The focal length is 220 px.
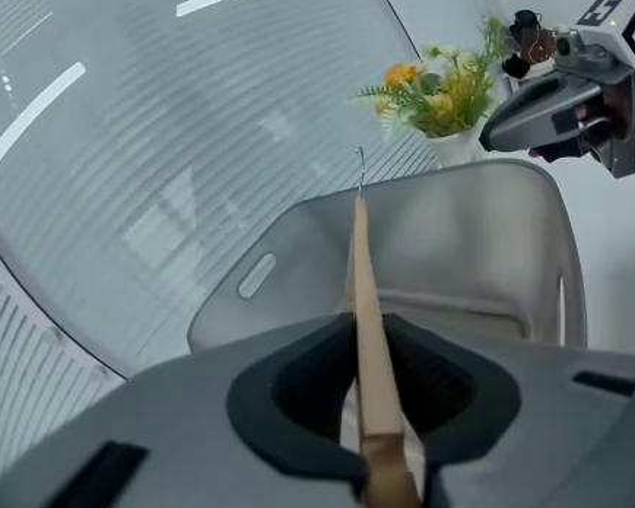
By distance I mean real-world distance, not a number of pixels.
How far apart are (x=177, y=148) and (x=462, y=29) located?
4.322 feet

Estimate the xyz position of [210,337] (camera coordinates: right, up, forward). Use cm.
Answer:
(-14.0, -11.2, 28.8)

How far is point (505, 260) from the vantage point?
0.169m

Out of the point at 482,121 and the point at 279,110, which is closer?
the point at 482,121

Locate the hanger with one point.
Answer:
(367, 323)

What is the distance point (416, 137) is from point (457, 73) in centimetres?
45.5

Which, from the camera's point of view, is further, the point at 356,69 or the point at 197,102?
the point at 356,69

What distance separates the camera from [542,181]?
0.092m

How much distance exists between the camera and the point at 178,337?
37.9 centimetres

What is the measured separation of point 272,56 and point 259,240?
0.357 meters

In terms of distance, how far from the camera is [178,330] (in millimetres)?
377

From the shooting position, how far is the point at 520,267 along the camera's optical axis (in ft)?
0.513

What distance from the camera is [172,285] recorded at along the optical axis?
1.184 ft

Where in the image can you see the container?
[486, 235]

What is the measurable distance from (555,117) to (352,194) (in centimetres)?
22.3

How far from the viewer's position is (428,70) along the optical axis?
176 millimetres

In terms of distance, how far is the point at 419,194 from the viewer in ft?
0.646

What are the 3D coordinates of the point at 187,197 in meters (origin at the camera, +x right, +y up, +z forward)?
(-0.216, 0.083, 0.344)

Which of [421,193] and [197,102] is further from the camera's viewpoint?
[197,102]
